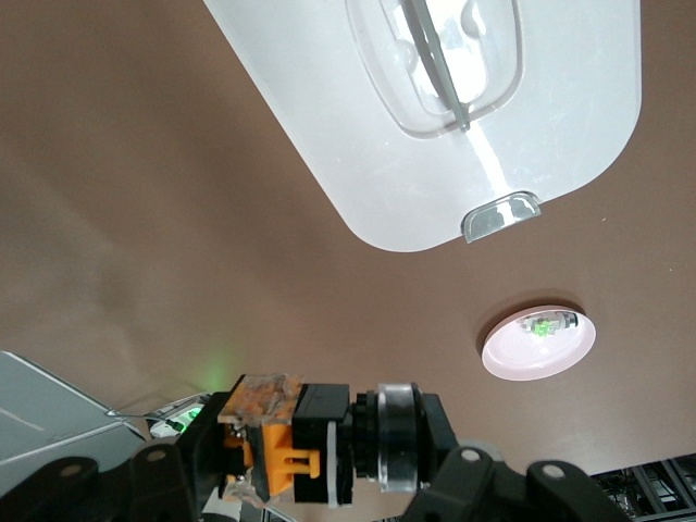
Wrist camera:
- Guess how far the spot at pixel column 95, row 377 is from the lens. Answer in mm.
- Estimated at 737 mm.
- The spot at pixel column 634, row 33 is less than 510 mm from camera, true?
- yes
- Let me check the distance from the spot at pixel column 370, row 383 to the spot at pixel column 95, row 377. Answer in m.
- Around 0.490 m.
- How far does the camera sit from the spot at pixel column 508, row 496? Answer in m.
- It's roughly 0.103 m from the lens.
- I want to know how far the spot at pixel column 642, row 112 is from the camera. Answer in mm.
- About 460 mm.
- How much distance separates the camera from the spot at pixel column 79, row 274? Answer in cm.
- I'd say 58.1 cm.
